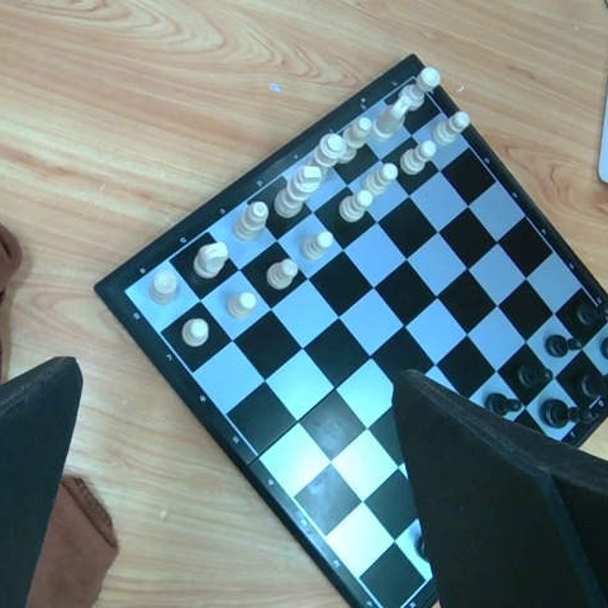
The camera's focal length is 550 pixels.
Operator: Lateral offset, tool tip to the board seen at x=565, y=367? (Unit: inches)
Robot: right by 8.8 in
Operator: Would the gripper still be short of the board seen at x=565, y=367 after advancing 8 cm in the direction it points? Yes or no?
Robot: yes
